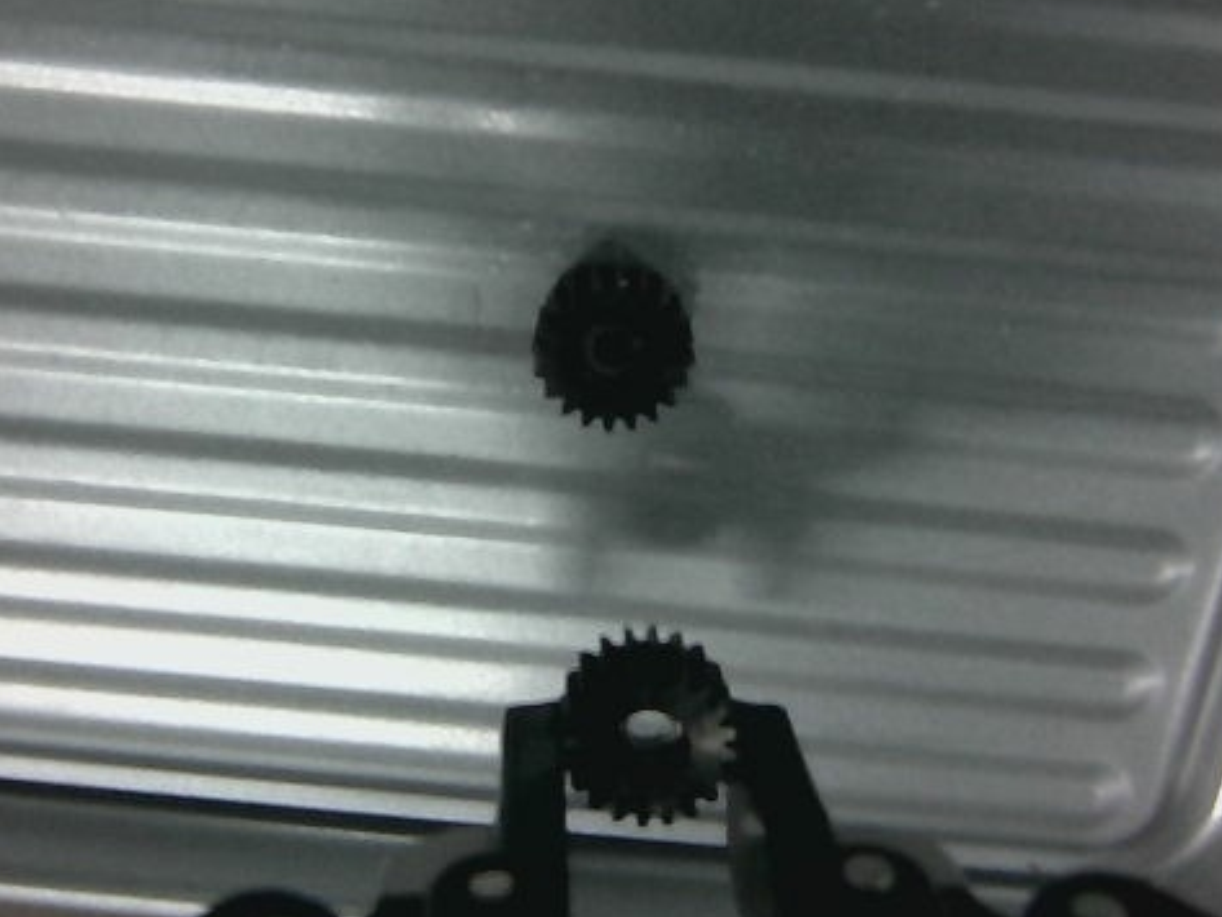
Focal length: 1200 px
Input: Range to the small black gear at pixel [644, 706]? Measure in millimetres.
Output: 148 millimetres
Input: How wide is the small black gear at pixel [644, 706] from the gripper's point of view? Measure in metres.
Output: 0.019 metres
